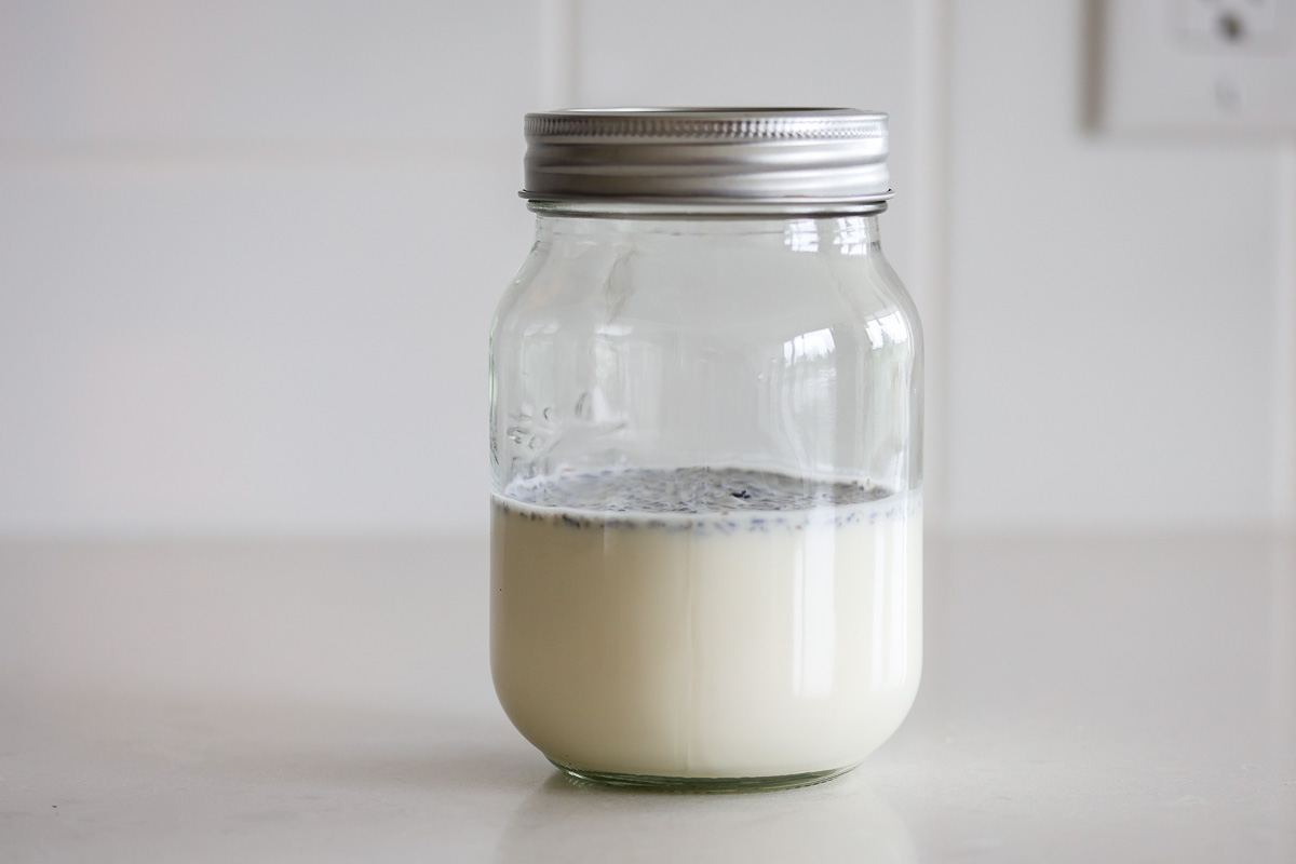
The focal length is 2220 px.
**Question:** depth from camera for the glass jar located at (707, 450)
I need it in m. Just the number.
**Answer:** 0.451

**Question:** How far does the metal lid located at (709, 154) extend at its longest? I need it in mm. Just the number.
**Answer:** 67

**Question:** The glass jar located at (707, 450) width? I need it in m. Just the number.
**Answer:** 0.084

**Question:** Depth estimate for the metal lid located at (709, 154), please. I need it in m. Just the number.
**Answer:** 0.412

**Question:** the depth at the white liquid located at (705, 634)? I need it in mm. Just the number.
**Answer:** 420

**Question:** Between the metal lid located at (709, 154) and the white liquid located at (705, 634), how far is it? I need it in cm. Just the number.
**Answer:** 9.0

